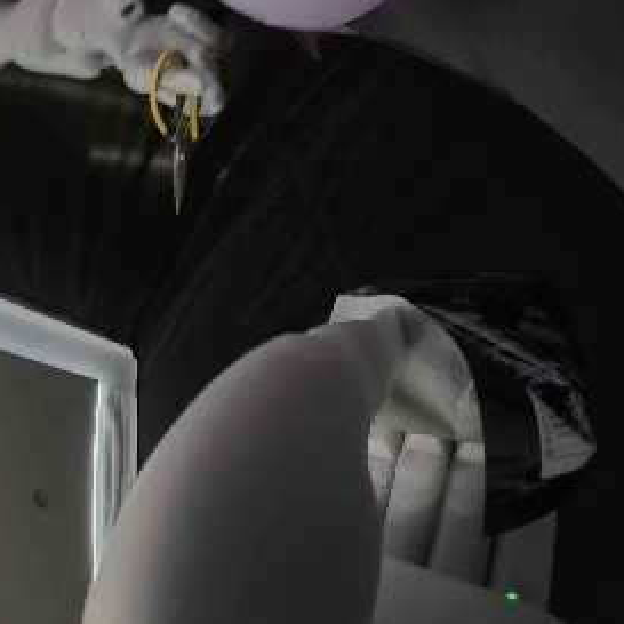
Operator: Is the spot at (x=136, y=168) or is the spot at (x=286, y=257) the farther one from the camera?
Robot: the spot at (x=136, y=168)
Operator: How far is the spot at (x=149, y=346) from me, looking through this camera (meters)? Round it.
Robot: 1.5 meters
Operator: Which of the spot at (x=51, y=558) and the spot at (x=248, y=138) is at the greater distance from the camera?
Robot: the spot at (x=248, y=138)
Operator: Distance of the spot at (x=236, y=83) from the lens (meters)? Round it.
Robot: 1.2 meters
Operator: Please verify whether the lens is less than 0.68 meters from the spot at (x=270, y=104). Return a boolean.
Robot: false
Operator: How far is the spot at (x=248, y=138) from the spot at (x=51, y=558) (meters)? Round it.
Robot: 1.6 meters
